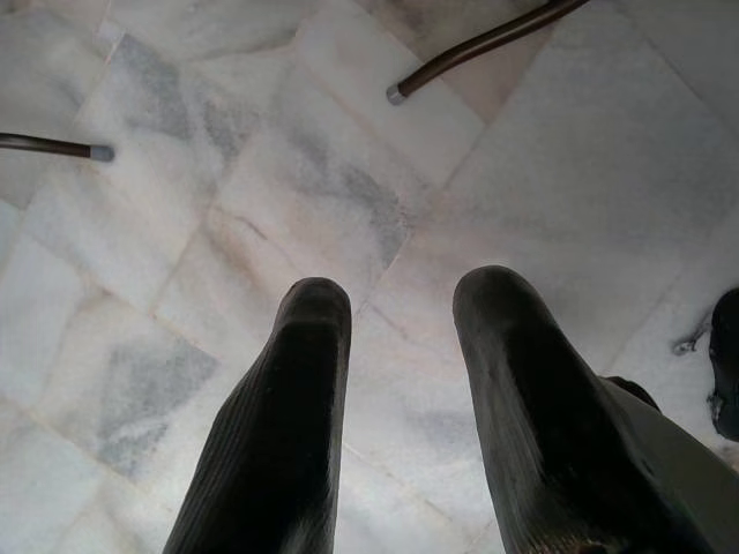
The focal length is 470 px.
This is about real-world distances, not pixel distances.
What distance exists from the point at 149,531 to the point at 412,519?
0.43 metres

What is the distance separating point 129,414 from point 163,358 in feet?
0.37

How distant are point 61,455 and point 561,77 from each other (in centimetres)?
97.1

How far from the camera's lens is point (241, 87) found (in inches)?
27.67

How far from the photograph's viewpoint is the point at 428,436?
666mm

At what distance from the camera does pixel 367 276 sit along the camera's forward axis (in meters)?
0.68

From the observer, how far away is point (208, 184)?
71.3cm

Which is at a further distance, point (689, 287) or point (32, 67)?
point (32, 67)

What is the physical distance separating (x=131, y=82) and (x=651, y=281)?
828 millimetres

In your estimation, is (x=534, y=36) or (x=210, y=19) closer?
(x=534, y=36)

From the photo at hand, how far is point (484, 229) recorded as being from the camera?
650mm

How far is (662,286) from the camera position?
62.0cm

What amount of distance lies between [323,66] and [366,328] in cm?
38.8

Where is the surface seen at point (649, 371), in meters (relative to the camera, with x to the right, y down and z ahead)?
(0.371, 0.128, 0.623)

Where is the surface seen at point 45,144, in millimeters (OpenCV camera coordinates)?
(-493, -197, 696)

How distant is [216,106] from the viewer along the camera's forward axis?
0.71 m

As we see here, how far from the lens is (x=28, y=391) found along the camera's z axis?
774mm

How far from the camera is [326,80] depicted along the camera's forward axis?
68.1 cm

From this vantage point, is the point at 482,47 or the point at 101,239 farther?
the point at 101,239

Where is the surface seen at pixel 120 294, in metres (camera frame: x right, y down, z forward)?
(-0.403, 0.030, 0.742)

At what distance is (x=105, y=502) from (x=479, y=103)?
2.805ft
